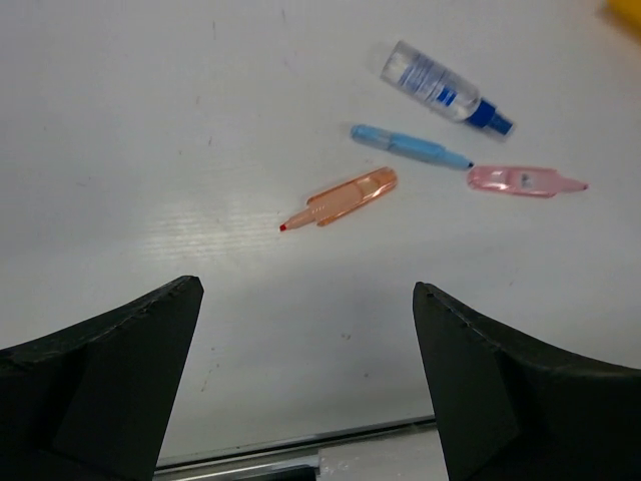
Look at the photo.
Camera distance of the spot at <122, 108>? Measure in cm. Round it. 34 cm
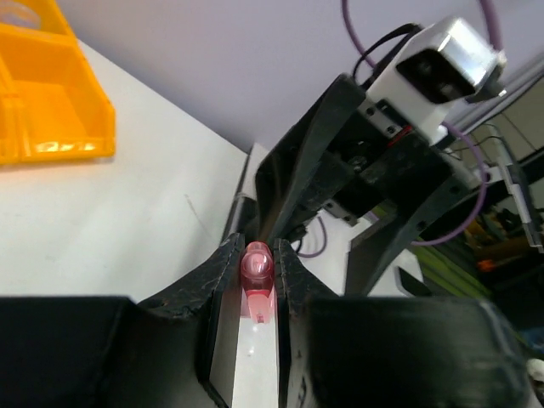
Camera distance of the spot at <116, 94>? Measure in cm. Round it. 61 cm
